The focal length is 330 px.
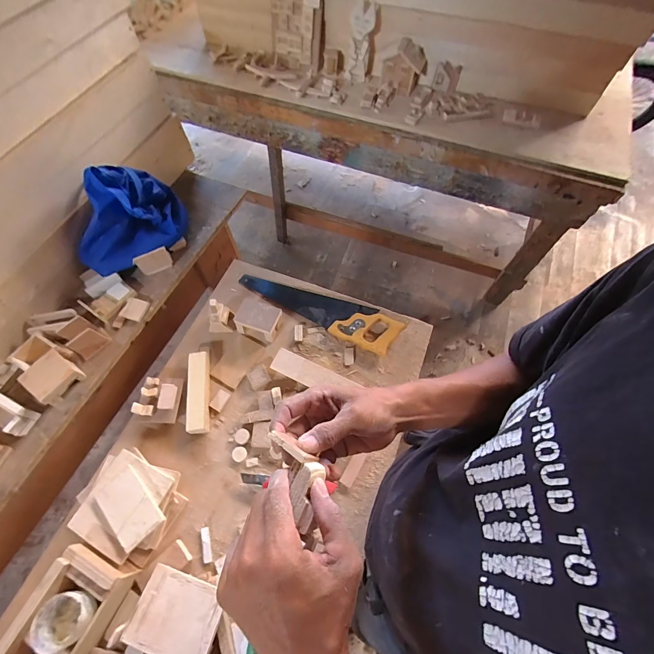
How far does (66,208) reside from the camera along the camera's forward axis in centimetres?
68.0

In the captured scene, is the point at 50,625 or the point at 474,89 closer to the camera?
the point at 50,625

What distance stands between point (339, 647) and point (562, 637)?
13.3 centimetres

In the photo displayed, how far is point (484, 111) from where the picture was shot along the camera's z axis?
3.772 feet

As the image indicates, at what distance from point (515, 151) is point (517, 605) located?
4.053 feet

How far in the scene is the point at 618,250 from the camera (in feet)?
5.978

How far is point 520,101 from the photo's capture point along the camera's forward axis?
1176mm

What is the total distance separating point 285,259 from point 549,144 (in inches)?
46.44

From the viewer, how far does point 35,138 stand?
59.4 cm

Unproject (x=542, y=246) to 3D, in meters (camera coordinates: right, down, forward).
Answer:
(0.833, -0.309, 1.306)

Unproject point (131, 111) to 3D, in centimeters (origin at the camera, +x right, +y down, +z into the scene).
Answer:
(-44.4, -48.7, 73.3)

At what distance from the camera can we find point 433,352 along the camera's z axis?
154.7cm

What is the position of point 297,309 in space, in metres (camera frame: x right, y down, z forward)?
(-0.072, -0.041, 0.774)

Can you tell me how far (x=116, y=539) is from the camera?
1.665 feet

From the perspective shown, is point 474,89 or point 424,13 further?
point 474,89

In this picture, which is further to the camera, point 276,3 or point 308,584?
point 276,3

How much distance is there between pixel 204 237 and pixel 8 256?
393 mm

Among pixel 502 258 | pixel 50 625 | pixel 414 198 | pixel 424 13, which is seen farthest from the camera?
pixel 414 198

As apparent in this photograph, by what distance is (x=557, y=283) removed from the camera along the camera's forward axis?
5.683 ft

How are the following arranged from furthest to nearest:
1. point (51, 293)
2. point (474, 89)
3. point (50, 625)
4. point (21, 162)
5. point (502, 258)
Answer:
point (502, 258) > point (474, 89) > point (51, 293) > point (21, 162) > point (50, 625)

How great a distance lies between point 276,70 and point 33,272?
1.086 metres

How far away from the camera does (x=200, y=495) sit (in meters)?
0.594

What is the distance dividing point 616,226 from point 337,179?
1.533 meters
